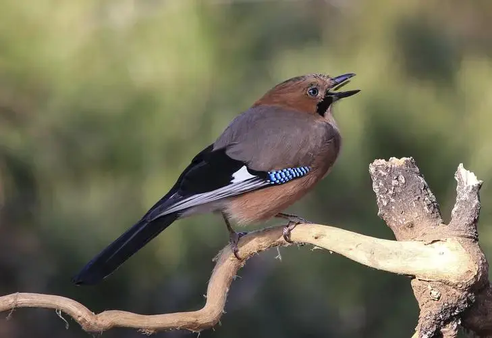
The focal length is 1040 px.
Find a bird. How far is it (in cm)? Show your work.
Pixel: (246, 168)
Opposite edges: (75, 284), (357, 89)
Span in pixels = √((357 - 75)² + (284 - 89)²) = 343 px
True span ≈ 32.0 cm
Depth = focal length × true span / span in pixels = 1040 × 32.0 / 343 = 97.0 cm
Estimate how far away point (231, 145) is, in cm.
98.6
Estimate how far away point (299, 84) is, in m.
1.051
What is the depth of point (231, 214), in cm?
97.3
